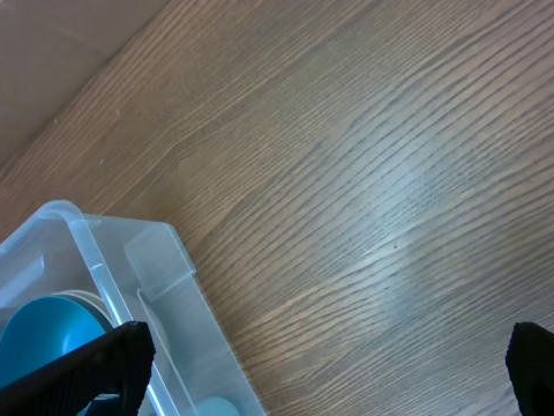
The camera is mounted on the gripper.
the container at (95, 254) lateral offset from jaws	Left: 19 centimeters.
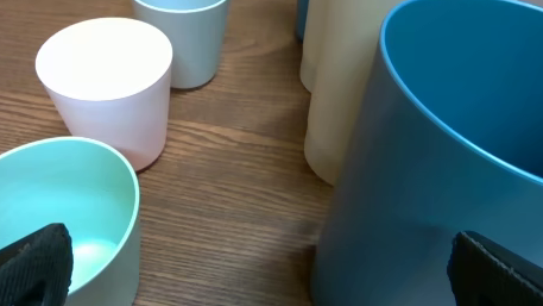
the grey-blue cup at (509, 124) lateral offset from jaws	Right: 10 centimeters.
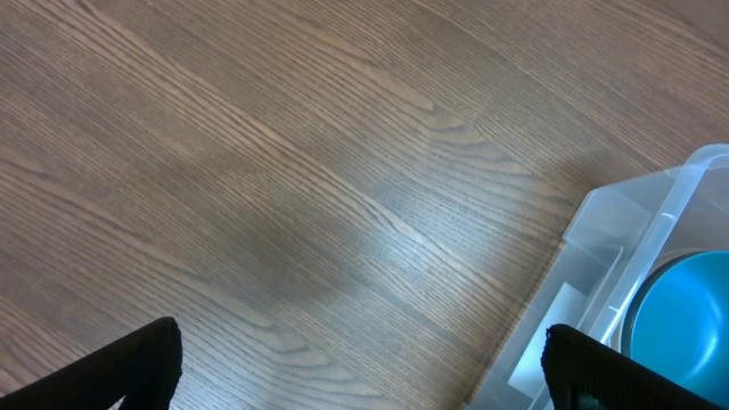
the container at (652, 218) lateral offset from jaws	Right: 22 centimeters.
